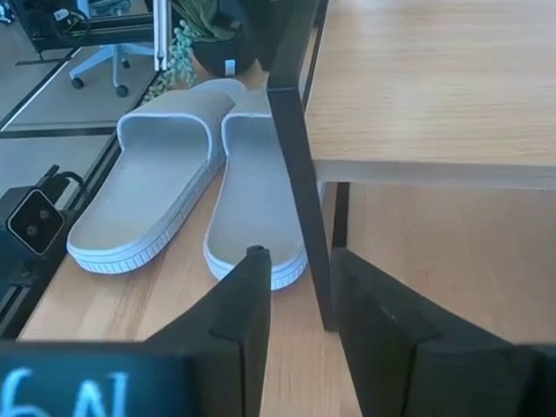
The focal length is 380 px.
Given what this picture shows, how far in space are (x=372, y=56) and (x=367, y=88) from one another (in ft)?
0.10

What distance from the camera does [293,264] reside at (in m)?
0.26

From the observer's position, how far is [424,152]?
0.14 m

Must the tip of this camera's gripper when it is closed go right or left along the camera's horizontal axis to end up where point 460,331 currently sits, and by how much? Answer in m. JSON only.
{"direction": "right", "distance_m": 0.020}

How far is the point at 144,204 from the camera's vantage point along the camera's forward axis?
0.32 meters

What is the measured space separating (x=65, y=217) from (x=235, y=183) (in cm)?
15.5

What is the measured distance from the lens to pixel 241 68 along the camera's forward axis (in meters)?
0.50

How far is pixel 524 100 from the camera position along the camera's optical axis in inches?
6.07

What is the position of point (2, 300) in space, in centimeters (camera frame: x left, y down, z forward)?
(21.9, 7.3, 29.1)

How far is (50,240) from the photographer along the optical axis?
309 millimetres

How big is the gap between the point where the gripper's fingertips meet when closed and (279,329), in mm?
158

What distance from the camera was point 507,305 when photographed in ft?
0.81

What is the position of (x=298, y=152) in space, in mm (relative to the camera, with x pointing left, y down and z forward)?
(-7, -21, 139)

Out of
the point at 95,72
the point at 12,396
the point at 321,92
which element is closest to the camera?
the point at 12,396

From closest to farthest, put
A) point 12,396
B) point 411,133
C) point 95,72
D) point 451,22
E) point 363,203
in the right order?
point 12,396 < point 411,133 < point 451,22 < point 363,203 < point 95,72

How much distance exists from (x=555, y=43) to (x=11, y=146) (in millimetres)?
2352

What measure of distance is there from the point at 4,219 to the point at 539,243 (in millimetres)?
399

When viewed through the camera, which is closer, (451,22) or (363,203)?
(451,22)

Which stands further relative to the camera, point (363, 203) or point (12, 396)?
point (363, 203)

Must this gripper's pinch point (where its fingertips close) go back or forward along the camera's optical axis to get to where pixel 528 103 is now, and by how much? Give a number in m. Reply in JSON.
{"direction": "forward", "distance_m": 0.043}

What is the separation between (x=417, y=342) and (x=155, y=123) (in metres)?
0.36

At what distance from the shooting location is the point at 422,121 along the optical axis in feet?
0.50

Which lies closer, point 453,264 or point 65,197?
point 453,264

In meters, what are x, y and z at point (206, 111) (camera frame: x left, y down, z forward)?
(0.070, -0.094, 0.364)

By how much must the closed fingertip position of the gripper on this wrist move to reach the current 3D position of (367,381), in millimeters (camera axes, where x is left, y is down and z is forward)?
(-11, 19, -27)

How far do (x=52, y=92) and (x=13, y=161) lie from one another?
2.445 feet

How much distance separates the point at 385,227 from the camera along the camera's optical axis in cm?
30.4
